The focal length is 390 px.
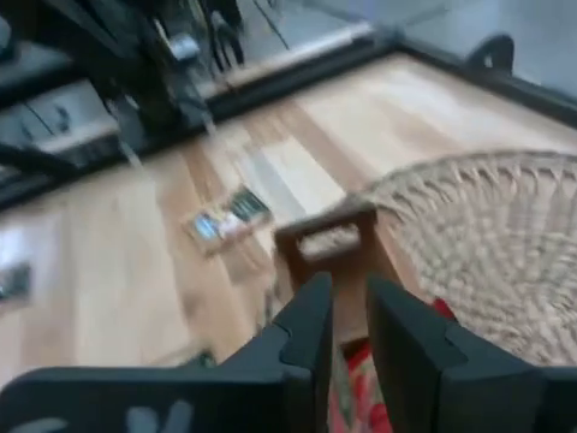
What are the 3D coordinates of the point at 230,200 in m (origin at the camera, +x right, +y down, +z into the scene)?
(-0.059, -0.017, 0.404)

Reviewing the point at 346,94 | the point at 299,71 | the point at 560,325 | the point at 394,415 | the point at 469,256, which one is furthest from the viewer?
the point at 299,71

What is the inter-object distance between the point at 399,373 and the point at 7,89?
89.9cm

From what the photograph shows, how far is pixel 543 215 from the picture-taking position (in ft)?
0.948

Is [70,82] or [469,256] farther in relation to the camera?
[70,82]

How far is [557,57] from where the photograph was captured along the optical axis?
2207 millimetres

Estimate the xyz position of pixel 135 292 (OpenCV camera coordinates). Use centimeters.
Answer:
(-13.1, 6.6, 34.3)

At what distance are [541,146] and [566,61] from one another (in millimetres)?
2401

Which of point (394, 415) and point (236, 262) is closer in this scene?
point (394, 415)

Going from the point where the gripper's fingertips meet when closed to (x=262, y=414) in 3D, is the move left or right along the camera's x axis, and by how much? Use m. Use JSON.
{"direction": "left", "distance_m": 0.019}

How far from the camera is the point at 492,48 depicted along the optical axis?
461 millimetres

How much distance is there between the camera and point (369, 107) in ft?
1.591

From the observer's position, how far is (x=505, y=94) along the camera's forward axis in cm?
42.8

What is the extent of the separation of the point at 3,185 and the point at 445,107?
0.559 meters

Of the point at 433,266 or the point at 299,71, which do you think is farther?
the point at 299,71

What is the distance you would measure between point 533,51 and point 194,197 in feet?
8.865

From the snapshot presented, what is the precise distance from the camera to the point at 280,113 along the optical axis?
53.0 cm

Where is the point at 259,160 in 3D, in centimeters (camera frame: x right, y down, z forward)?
(-3.3, -6.4, 45.4)

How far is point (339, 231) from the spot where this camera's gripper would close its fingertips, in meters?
0.153

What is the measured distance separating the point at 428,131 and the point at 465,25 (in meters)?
2.998

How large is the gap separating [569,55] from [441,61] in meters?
2.328

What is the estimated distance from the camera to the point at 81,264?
1.280 feet

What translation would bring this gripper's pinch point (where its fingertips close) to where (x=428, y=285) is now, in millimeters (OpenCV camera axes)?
(82, 30, 162)

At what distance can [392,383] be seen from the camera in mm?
81

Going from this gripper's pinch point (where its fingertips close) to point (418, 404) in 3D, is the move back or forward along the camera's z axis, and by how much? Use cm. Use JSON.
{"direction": "back", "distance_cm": 4.1}

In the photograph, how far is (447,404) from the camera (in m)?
0.056

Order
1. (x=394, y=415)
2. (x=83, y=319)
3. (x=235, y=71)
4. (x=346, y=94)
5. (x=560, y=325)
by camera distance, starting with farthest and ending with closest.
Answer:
(x=235, y=71) > (x=346, y=94) > (x=83, y=319) > (x=560, y=325) > (x=394, y=415)
